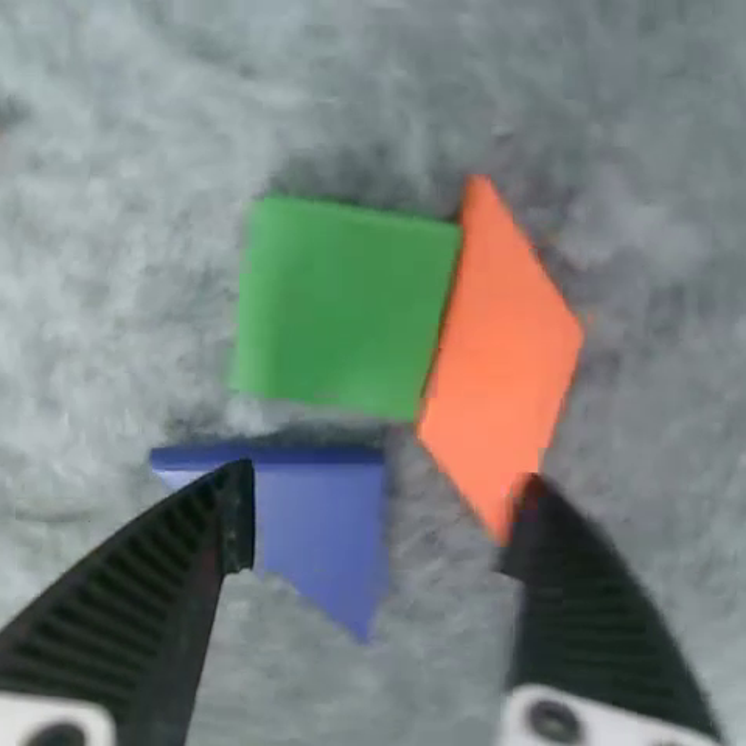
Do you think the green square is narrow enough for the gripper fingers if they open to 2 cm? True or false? false
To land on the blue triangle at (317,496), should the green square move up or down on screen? down
